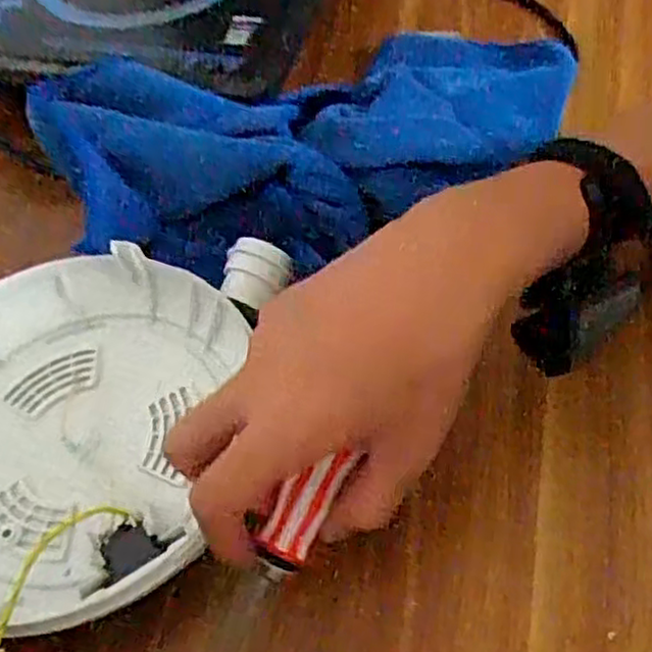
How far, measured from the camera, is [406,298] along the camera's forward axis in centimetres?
30.4

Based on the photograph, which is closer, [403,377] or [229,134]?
[403,377]

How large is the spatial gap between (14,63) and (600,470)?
0.470m

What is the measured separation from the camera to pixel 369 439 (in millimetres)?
306

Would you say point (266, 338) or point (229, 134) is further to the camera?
point (229, 134)

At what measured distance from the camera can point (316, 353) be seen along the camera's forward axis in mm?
307

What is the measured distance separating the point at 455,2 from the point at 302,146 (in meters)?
0.266

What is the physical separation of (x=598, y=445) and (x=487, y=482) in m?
0.057

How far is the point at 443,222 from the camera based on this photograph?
0.981ft

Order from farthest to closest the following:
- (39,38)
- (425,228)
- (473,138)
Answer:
(39,38)
(473,138)
(425,228)

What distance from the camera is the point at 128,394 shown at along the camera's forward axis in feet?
1.332

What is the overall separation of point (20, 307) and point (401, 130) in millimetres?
242

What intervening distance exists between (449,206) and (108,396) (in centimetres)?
21.9

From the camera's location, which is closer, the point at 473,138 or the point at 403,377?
the point at 403,377

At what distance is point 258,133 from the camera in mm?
442

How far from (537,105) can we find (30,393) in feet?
1.149

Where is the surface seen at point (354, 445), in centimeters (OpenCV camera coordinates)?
(1.2, 5.1, 30.7)

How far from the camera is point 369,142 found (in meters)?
0.427

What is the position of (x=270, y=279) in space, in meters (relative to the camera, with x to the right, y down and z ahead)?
(-0.030, -0.026, 0.410)

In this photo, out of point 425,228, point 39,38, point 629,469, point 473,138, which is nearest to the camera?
point 425,228

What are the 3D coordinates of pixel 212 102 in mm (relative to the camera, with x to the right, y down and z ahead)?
(-67, -133, 453)

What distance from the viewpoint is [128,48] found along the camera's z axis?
0.516 metres

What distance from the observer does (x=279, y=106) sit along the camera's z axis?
45.1 cm
